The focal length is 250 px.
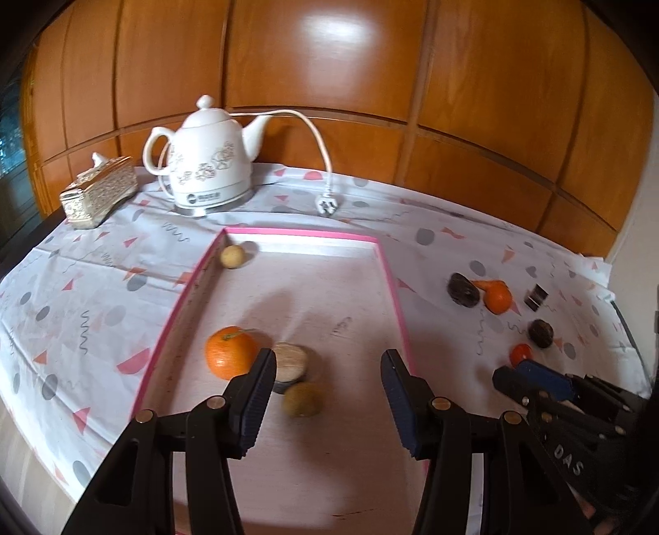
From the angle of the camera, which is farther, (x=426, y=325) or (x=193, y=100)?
(x=193, y=100)

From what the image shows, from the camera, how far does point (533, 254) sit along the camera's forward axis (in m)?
0.404

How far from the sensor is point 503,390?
0.428ft

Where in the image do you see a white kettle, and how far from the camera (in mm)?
(206,165), 315 mm

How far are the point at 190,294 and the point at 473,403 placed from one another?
272 mm

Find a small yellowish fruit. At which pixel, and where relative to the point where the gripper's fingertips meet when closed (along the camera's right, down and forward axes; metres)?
[303,399], offset (-0.015, 0.036, 0.017)

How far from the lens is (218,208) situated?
0.371 meters

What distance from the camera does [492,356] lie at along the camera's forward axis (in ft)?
0.719

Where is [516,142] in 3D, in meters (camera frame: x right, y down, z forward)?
(0.386, -0.295, 0.342)

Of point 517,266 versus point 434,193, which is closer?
point 517,266

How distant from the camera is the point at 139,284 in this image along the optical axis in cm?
23.9

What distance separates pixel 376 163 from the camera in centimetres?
44.9

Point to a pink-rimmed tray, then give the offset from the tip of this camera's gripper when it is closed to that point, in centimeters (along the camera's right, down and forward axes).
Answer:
(301, 233), offset (-3.0, -9.7, 16.0)

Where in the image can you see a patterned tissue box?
[99, 191]

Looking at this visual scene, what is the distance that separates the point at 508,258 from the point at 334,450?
0.398m

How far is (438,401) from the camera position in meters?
0.075

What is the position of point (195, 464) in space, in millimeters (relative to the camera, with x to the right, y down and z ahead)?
(-34, 46, 47)

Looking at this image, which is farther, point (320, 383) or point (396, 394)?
point (320, 383)

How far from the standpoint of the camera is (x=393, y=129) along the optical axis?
40.0 centimetres

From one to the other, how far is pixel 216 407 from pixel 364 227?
31.5 cm

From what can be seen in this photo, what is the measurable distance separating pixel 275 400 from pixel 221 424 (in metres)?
0.105
